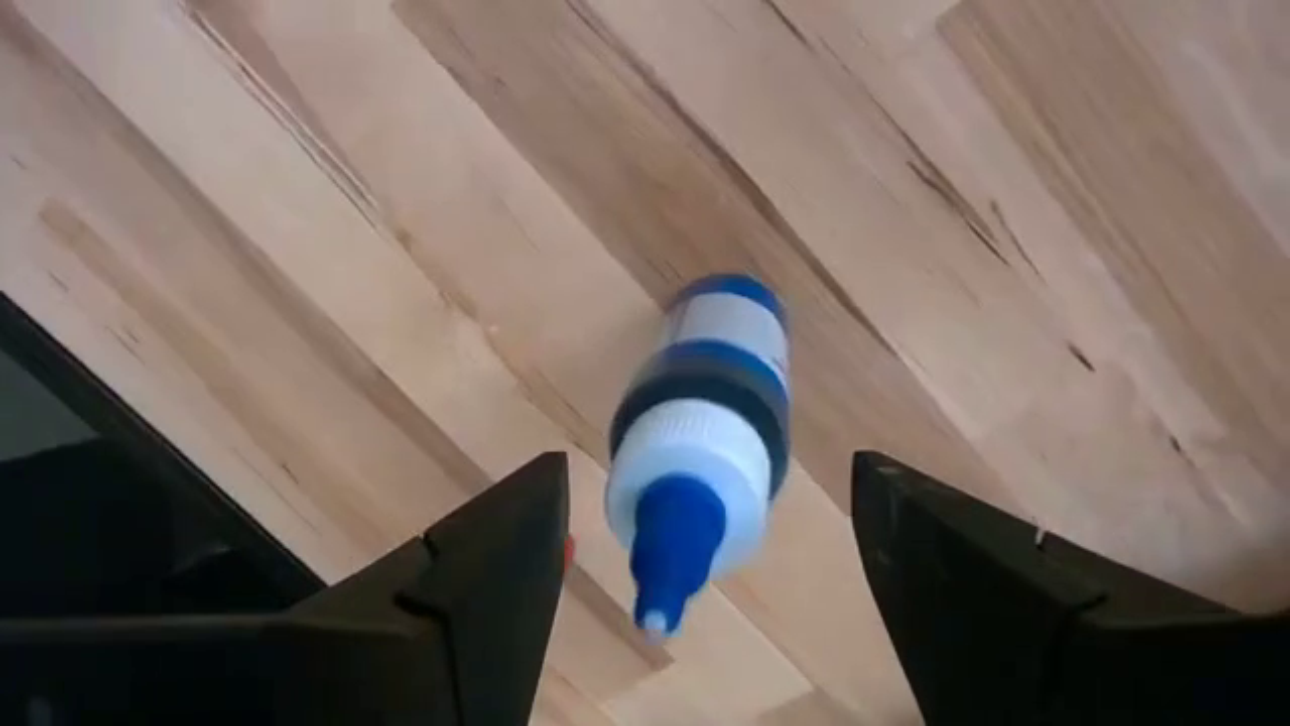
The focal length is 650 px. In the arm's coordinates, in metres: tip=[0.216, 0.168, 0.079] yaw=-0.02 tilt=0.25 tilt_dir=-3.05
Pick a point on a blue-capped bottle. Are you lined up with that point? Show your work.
Blue-capped bottle: pixel (700, 420)
Spot straight below the gripper: (716, 476)
Error right in the picture ≈ -0.004 m
Error up in the picture ≈ 0.007 m
Picture right, in the arm's axes = (cos(yaw), sin(yaw)) = (cos(-0.02), sin(-0.02)) = (1.000, -0.020)
Picture up, in the arm's axes = (-sin(yaw), cos(yaw)) = (0.020, 1.000)
Move = error right * picture right + error up * picture up = -0.004 * (1.000, -0.020) + 0.007 * (0.020, 1.000) = (-0.004, 0.007) m
Target = tip + move = (0.216, 0.168) + (-0.004, 0.007) = (0.212, 0.175) m
Length of the move = sqrt((-0.004)^2 + 0.007^2) = 0.008 m
Lined up (within 0.02 m)? 0.008 < 0.02, so yes
